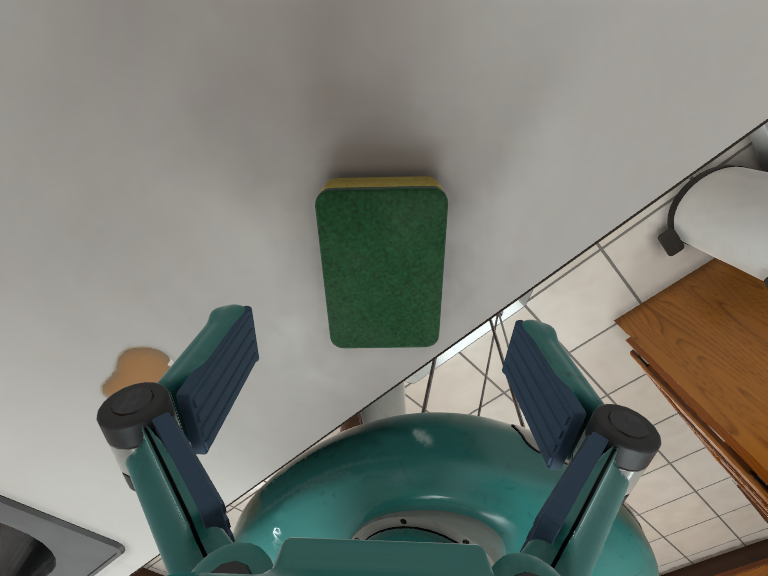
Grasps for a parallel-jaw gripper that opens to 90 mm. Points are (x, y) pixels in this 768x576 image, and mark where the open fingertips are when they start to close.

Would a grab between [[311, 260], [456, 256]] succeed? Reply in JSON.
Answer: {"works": true}

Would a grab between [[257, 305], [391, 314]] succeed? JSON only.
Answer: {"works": false, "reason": "finger_hits_object"}

